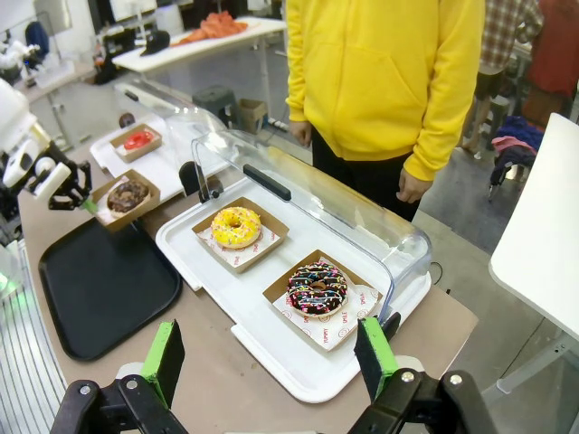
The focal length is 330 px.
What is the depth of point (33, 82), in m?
1.862
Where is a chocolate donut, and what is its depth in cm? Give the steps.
Pixel: (318, 287)
Endpoints: (289, 298), (346, 281)
Size in the image = √((346 − 289)² + (298 − 281)²) = 59 px
Real size ≈ 9.1 cm
Depth = focal length × real size ÷ size in the image = 330 × 9.1 ÷ 59 = 50.9 cm
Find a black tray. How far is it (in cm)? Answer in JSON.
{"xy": [107, 282], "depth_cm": 56.5}
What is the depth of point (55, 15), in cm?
296.2
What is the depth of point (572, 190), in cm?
68.6
